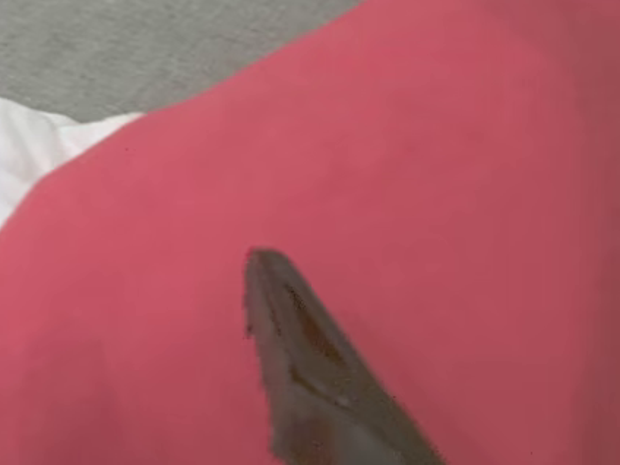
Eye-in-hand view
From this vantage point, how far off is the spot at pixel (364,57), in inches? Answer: Around 6.7 in.
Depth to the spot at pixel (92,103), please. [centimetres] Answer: 18.1 cm or so.
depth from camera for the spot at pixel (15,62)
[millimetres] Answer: It's 187 mm away.
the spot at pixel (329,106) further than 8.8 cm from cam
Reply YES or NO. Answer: YES
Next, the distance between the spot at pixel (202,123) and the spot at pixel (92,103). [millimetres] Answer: Straight line: 48 mm.
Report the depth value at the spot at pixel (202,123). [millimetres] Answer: The spot at pixel (202,123) sits about 149 mm away.
